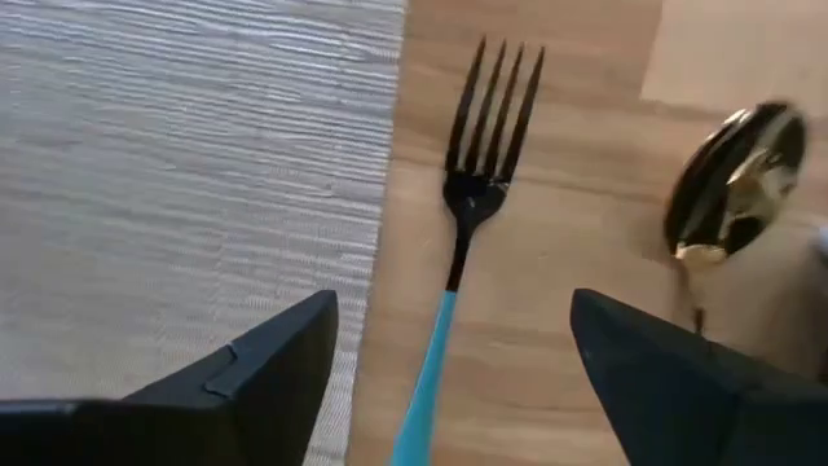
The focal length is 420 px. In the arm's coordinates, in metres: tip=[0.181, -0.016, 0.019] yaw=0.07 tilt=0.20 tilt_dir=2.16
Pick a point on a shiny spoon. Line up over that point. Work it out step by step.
Shiny spoon: at (729, 181)
Going straight down, the gripper lands at: (460, 268)
Gap right in the image ≈ 0.081 m
Gap up in the image ≈ 0.030 m
Image right, in the arm's axes = (cos(yaw), sin(yaw)) = (cos(0.07), sin(0.07)) = (0.998, 0.070)
Image up, in the arm's axes = (-sin(yaw), cos(yaw)) = (-0.070, 0.998)
Move = gap right × image right + gap up × image up = 0.081 × (0.998, 0.070) + 0.030 × (-0.070, 0.998) = (0.079, 0.036) m
Target = tip + move = (0.181, -0.016) + (0.079, 0.036) = (0.260, 0.020) m
Length of the move = √(0.079² + 0.036²) = 0.087 m
Lined up to begin with (within 0.02 m)? 0.087 ≥ 0.02, so no
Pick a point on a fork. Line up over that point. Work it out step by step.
Fork: at (468, 221)
Going straight down, the gripper lands at: (460, 268)
Gap right in the image ≈ 0.002 m
Gap up in the image ≈ 0.016 m
Image right, in the arm's axes = (cos(yaw), sin(yaw)) = (cos(0.07), sin(0.07)) = (0.998, 0.070)
Image up, in the arm's axes = (-sin(yaw), cos(yaw)) = (-0.070, 0.998)
Move = gap right × image right + gap up × image up = 0.002 × (0.998, 0.070) + 0.016 × (-0.070, 0.998) = (0.001, 0.016) m
Target = tip + move = (0.181, -0.016) + (0.001, 0.016) = (0.182, 0.000) m
Length of the move = √(0.001² + 0.016²) = 0.016 m
Lined up to begin with (within 0.02 m)? 0.016 < 0.02, so yes
